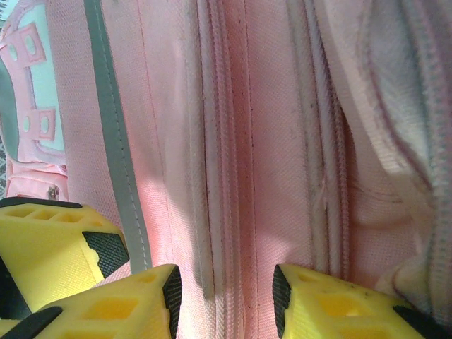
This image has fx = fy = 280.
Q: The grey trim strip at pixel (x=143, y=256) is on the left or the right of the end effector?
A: left
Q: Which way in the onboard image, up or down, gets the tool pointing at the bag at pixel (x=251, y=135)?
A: up
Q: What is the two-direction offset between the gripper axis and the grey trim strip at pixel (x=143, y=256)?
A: 4.0 cm left / 2.2 cm down
